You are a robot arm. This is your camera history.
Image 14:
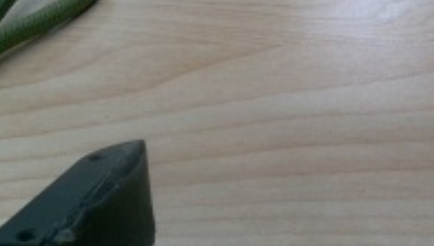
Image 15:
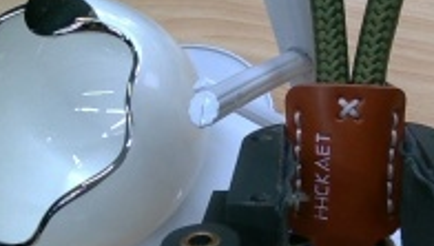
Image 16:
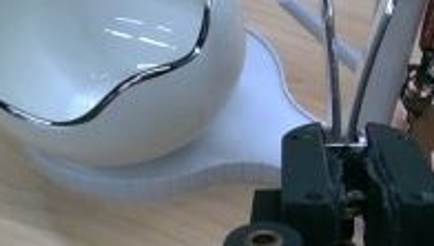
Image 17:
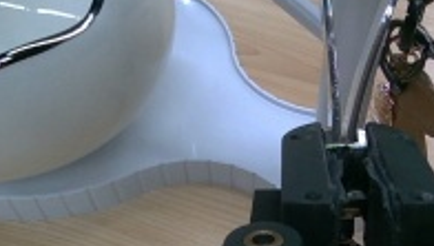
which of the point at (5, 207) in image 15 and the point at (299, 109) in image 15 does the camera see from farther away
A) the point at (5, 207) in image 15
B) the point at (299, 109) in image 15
A
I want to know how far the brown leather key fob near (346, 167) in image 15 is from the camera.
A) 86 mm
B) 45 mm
A
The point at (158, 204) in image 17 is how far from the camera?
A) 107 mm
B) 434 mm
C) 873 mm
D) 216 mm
D
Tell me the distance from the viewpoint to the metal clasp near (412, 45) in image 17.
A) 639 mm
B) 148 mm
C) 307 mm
B
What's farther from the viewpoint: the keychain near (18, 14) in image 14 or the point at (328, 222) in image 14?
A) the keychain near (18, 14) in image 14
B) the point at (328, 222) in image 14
A
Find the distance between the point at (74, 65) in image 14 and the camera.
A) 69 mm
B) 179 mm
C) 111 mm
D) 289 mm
B
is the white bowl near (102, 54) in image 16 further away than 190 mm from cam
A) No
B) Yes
B
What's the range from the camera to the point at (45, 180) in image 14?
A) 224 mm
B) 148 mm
B
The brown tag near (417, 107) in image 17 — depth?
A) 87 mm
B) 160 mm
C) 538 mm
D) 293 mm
B
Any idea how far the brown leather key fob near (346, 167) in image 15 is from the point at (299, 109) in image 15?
14 mm
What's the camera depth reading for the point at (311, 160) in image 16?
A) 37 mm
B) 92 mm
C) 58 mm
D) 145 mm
B
